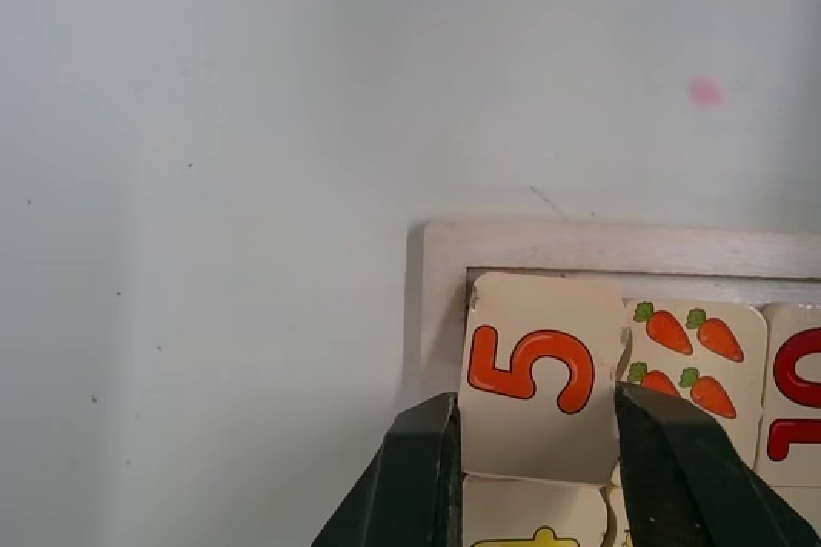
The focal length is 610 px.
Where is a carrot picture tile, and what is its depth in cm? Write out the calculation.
Pixel: (683, 360)
Opposite edges: (624, 376), (761, 385)
Size in pixels = √((761 - 624)² + (385 - 376)²) = 137 px
True size ≈ 2.6 cm
Depth = focal length × true size / size in pixels = 610 × 2.6 / 137 = 11.6 cm
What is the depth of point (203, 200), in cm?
11.0
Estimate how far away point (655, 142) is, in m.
0.113
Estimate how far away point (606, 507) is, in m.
0.116
